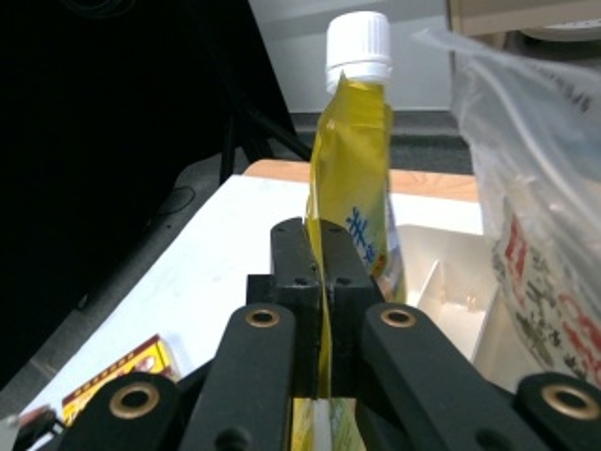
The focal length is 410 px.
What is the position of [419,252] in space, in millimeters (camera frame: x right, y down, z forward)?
(98, 23, 344)

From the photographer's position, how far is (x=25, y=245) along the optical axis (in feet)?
4.043

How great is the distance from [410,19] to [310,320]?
145.4cm

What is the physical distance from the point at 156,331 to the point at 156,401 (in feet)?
1.477

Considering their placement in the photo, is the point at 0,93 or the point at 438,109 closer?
the point at 0,93

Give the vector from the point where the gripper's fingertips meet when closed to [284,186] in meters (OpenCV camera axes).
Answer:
(-0.024, -0.063, 0.467)

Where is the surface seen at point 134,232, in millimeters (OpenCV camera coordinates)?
(-673, 27, 1598)

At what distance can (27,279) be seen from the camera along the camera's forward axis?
126.3cm

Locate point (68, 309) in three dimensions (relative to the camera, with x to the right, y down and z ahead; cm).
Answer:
(-84.8, 30.6, 142.1)

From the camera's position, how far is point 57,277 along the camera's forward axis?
1353 mm

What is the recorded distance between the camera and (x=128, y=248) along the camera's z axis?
1.594m

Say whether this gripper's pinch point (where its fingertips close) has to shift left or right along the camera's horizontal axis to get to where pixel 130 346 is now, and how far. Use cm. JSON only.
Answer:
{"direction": "left", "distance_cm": 19.9}

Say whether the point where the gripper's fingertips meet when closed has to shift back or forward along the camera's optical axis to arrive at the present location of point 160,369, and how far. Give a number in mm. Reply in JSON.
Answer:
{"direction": "forward", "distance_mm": 285}

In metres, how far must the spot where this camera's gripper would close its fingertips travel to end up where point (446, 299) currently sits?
0.292

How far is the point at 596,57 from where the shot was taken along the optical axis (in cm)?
151.5

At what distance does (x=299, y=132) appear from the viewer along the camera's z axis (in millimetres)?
1821

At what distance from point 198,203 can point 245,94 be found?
516 mm

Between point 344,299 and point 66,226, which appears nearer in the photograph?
point 344,299

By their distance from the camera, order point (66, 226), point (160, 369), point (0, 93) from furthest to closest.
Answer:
1. point (66, 226)
2. point (0, 93)
3. point (160, 369)

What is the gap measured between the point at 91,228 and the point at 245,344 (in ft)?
5.096

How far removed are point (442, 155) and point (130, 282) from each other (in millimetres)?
1248

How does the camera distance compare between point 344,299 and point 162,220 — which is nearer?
point 344,299

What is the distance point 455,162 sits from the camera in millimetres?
1430

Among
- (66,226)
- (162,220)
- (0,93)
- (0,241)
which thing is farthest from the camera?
(162,220)

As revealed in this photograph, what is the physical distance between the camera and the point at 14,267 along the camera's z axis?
121.9 centimetres

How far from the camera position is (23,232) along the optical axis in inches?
47.79

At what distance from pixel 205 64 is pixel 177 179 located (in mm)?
657
